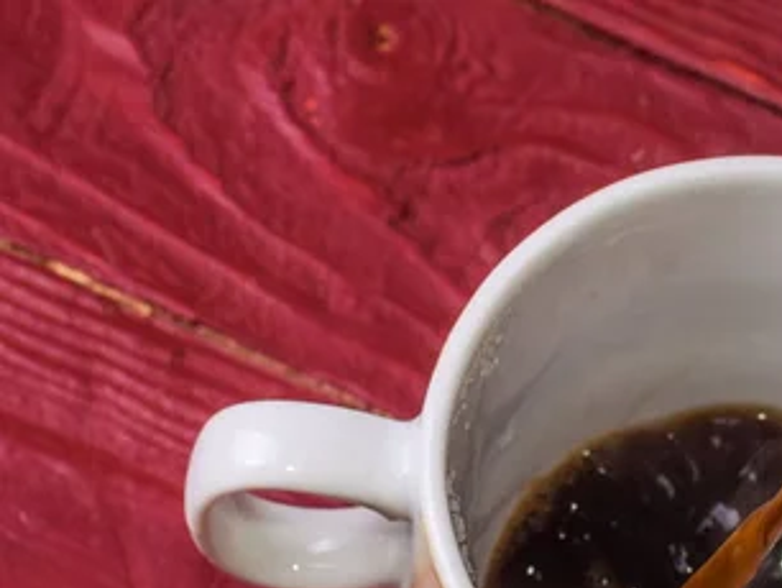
The camera's distance to the mug rim at x=440, y=510 comes out to 312 mm.
